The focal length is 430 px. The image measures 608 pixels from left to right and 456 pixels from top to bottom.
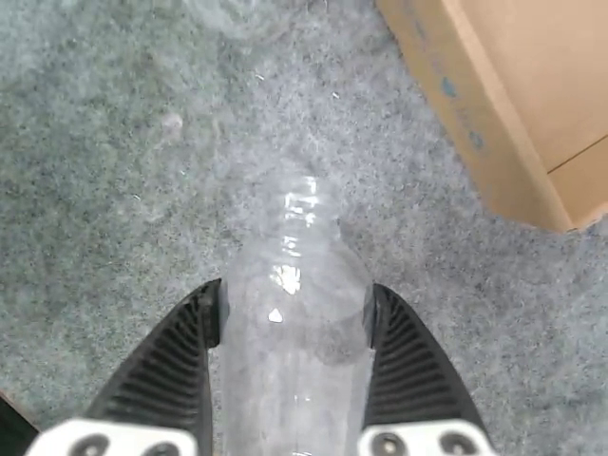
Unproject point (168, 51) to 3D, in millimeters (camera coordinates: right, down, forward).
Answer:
(-61, -75, 182)

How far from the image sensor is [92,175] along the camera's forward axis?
0.187 meters

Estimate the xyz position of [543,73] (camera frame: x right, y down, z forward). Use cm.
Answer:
(10.4, -7.0, 19.4)

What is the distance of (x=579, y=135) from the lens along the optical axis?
0.199 m

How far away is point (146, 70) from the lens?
0.182 meters

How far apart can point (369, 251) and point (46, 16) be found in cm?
17.1

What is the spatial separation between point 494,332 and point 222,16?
19.6 centimetres

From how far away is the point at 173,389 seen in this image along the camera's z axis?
8.9 centimetres

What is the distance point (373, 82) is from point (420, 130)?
0.100 ft

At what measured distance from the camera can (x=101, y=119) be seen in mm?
184

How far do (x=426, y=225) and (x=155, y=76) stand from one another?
5.44 inches

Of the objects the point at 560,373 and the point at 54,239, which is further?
the point at 560,373

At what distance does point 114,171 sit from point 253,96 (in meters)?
0.069

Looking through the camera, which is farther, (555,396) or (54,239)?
(555,396)

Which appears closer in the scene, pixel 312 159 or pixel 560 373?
pixel 312 159

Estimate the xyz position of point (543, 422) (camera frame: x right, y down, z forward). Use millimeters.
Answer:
(122, 103, 228)

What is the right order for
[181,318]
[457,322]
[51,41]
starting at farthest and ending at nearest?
[457,322] > [51,41] > [181,318]

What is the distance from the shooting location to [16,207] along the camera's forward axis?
18.7cm

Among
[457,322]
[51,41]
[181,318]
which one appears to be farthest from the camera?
[457,322]

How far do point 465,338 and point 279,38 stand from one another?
0.169 metres

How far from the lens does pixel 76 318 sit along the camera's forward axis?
7.79 inches

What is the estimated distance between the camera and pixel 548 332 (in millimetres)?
220

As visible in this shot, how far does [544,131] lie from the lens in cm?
19.6
